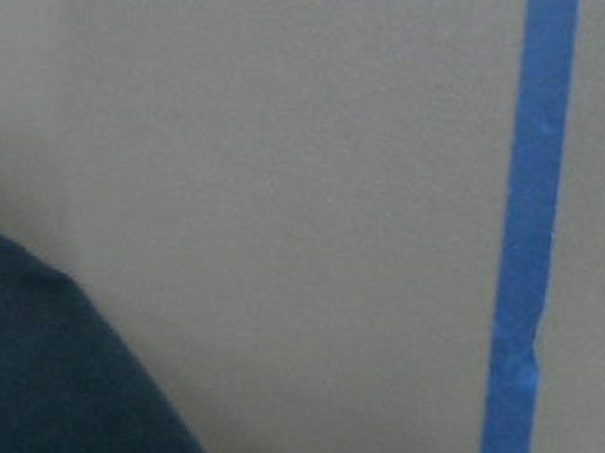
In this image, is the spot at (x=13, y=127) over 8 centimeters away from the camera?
yes
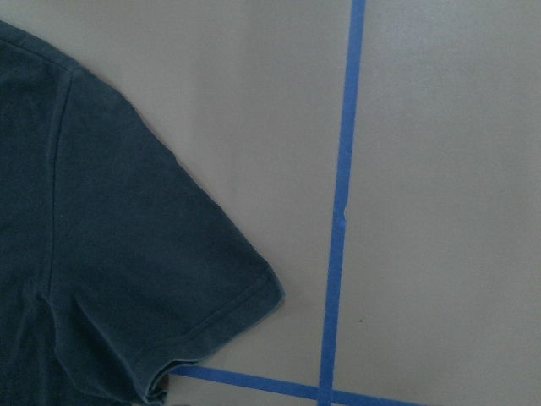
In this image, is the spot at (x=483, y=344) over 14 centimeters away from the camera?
yes
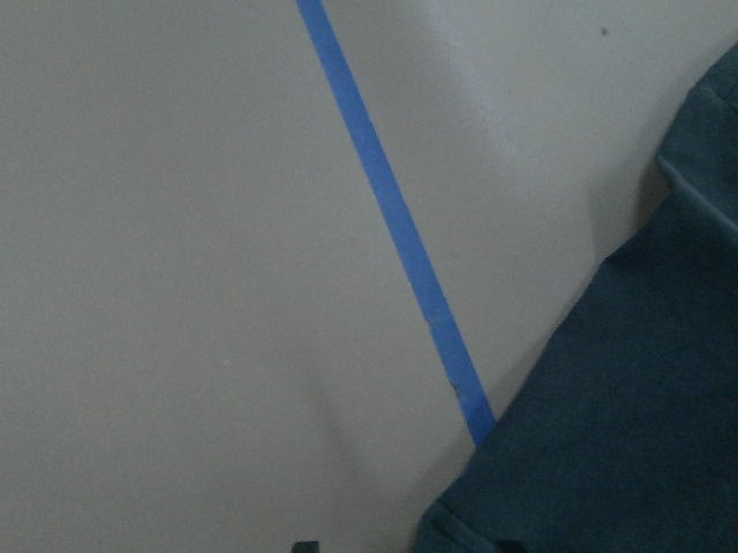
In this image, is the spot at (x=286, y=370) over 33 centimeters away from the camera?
no
